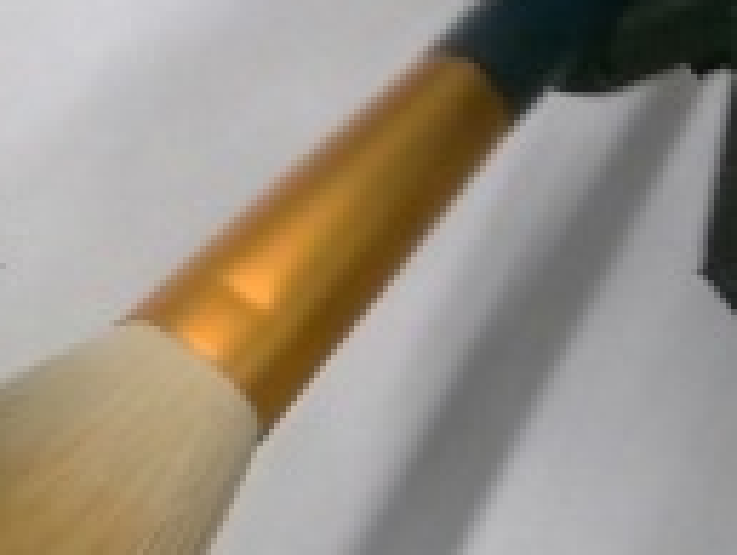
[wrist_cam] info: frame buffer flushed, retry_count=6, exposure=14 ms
**What depth does the camera see the spot at (x=31, y=386) at in inches? Number only.**
3.7

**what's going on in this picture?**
it's a blurry close-up of a brush lying diagonally over a pale surface, with dark gripper parts at the upper right.

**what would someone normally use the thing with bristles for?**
painting or brushing something on

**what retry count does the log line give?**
6

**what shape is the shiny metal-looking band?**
it's a smooth tube, roughly cylindrical.

